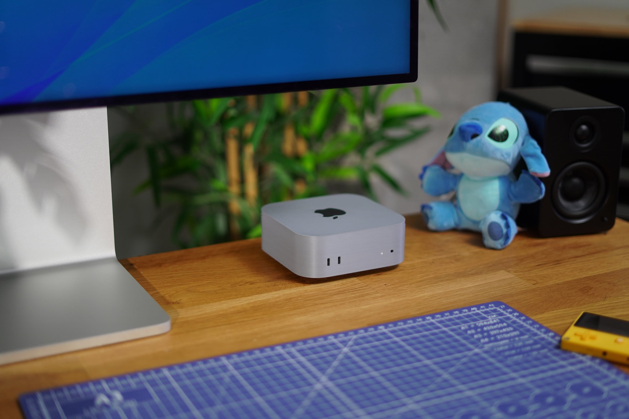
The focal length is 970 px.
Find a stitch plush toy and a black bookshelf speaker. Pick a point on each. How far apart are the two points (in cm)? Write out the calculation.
Stitch plush toy: at (485, 175), depth ≈ 115.2 cm
Black bookshelf speaker: at (572, 159), depth ≈ 115.1 cm
Difference in the image plane ≈ 10.5 cm
Depth difference = 115.2 - 115.1 = 0.1 cm
Total distance = √(difference in the image plane² + depth difference²) = √(10.5² + 0.1²) = 10.5 cm
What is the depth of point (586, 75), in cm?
210.6
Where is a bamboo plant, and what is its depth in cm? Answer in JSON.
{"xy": [267, 153], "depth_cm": 190.5}
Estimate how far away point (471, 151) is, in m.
1.130
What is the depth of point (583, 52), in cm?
206.5
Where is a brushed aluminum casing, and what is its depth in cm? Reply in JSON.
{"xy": [332, 235], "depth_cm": 103.4}
